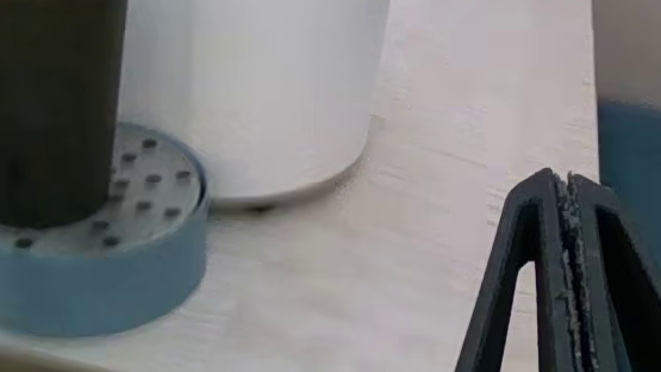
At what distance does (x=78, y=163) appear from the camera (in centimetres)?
37.1

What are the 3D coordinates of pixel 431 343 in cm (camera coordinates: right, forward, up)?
(5.4, 40.2, -8.4)

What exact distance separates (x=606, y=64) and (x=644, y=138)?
0.615 feet

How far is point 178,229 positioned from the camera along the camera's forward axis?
15.30 inches

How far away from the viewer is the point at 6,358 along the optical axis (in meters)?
0.381

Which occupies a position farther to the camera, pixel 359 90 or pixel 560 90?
pixel 560 90

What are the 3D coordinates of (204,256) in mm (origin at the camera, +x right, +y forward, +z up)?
(-64, 426, -38)

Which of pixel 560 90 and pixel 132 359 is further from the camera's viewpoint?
pixel 560 90

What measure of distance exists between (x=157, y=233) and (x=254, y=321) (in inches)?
2.62

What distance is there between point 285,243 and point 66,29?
181 mm

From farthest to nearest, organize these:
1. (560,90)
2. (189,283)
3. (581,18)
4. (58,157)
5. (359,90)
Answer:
(581,18)
(560,90)
(359,90)
(189,283)
(58,157)

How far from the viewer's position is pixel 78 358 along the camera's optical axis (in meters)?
0.377

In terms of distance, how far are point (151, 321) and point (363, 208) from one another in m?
0.159

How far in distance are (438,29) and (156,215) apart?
0.462m

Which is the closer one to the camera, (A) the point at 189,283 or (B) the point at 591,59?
(A) the point at 189,283

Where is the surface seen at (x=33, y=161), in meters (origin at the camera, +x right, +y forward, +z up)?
(-0.123, 0.359, 0.009)

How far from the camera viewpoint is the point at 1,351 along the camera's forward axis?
38.0 centimetres

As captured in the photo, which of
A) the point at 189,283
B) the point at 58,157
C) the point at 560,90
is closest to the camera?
the point at 58,157

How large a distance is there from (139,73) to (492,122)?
0.298 m

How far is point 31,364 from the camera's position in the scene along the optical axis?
0.379 m

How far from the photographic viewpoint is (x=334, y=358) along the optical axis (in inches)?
15.24

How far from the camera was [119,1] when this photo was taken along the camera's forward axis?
13.54 inches

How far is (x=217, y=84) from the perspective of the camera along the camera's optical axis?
43.4 cm
